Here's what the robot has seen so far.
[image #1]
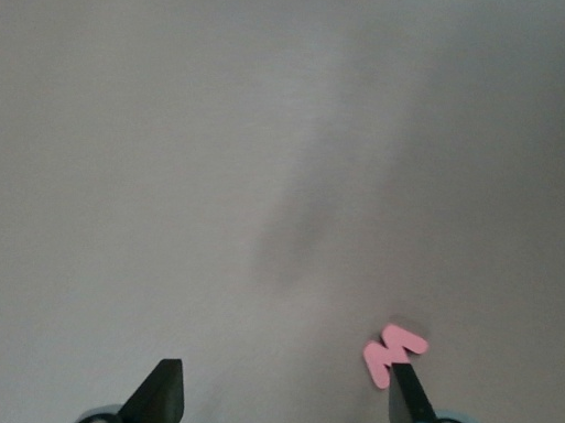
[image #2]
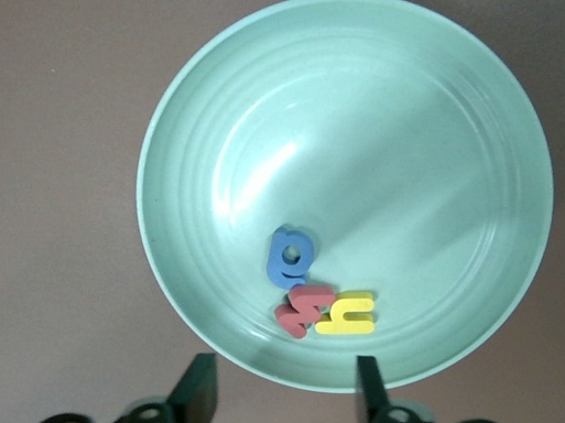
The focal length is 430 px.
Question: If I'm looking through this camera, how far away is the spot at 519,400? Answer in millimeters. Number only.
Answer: 248

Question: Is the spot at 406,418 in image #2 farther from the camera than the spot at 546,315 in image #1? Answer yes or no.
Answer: No.

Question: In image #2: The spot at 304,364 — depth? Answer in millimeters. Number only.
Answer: 241

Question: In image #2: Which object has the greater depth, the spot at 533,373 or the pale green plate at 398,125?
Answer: spot at 533,373

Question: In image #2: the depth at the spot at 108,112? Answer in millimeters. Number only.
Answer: 234

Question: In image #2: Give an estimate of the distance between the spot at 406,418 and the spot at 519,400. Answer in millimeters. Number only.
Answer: 189

